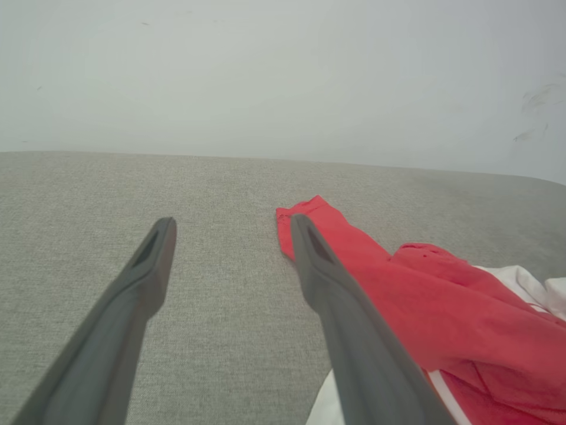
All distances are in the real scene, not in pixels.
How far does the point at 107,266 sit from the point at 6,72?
1.652 feet

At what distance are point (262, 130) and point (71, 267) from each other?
45.3 cm

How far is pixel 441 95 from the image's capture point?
24.55 inches

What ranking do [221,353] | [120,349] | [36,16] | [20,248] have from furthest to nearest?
[36,16], [20,248], [221,353], [120,349]

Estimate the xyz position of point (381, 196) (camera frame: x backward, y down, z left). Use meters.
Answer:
(-0.387, -0.021, -0.125)

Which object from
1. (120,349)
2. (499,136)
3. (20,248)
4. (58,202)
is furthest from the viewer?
(499,136)

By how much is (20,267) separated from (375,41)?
0.618 m

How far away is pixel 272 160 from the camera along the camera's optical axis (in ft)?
1.457

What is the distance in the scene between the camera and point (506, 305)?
17.8 cm

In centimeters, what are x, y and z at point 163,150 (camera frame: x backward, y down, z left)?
(-57.2, -13.0, 25.0)

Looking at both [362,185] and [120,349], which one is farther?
[362,185]

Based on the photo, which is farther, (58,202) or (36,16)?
(36,16)

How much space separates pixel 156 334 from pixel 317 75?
0.520 metres

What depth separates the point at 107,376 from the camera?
0.055 meters

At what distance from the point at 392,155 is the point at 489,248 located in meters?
0.398

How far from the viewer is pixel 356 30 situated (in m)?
0.516

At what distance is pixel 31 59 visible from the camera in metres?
0.429

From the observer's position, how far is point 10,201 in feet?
0.858

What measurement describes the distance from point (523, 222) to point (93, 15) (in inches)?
27.56

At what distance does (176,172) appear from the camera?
1.208ft

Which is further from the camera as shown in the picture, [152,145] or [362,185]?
[152,145]

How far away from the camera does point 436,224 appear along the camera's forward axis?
348 millimetres

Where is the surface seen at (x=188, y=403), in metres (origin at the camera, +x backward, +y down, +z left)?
(-0.162, 0.111, 0.054)
